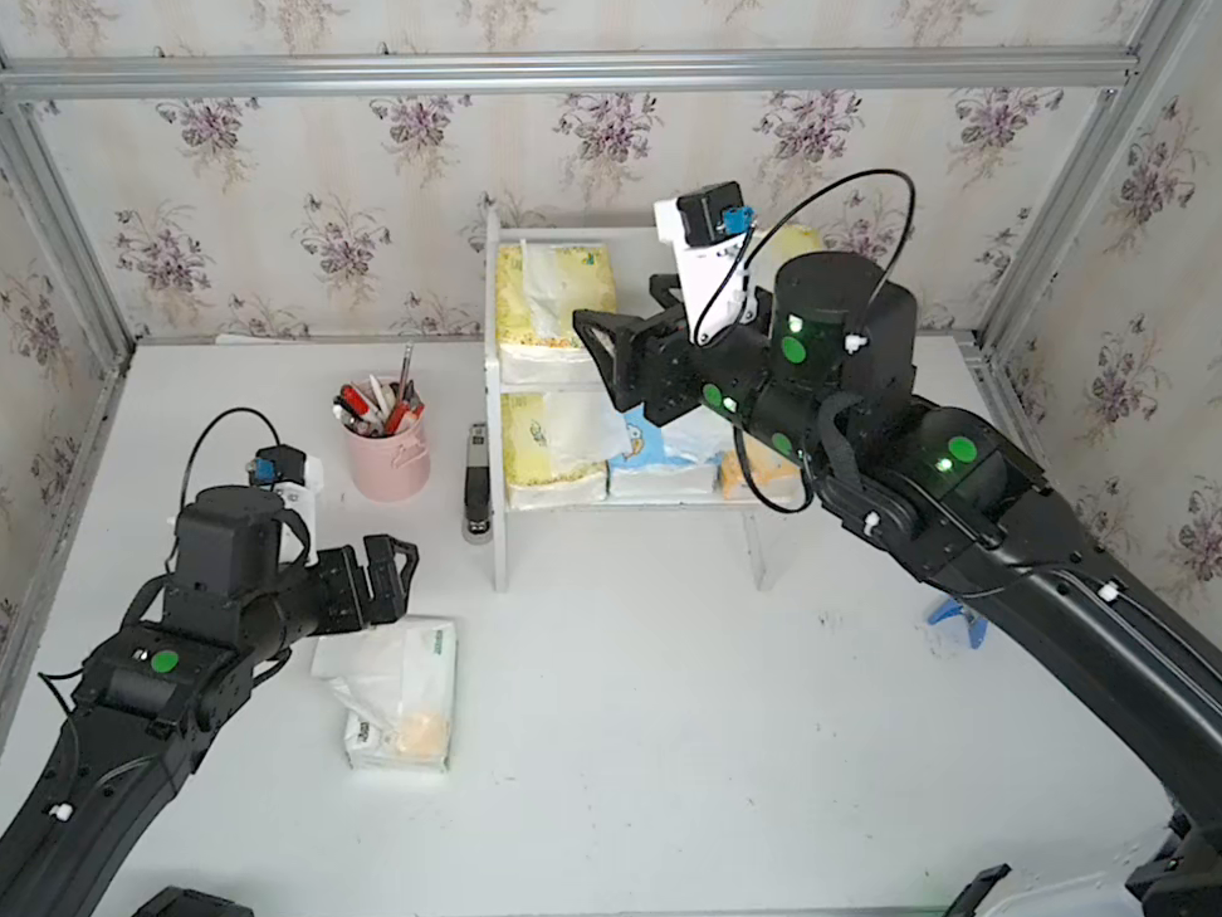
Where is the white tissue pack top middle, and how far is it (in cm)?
(392, 681), 87.1 cm
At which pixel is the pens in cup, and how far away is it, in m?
(375, 410), 1.022 m
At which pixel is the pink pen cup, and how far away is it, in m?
(386, 468), 1.009 m
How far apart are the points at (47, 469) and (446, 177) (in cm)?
58.9
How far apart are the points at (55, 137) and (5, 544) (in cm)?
45.2
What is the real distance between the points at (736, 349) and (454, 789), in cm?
53.0
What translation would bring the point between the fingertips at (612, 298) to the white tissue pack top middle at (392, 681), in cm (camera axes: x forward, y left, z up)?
21.9, 18.8, -33.2
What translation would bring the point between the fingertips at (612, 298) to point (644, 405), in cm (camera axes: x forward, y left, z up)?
-6.7, -1.4, -7.7
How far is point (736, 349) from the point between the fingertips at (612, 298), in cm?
12.6
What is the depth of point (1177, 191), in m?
0.949
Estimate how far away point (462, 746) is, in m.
0.880
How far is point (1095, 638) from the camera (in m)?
0.433
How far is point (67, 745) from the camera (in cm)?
49.6
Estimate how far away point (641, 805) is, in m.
0.843
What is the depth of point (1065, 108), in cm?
102.0
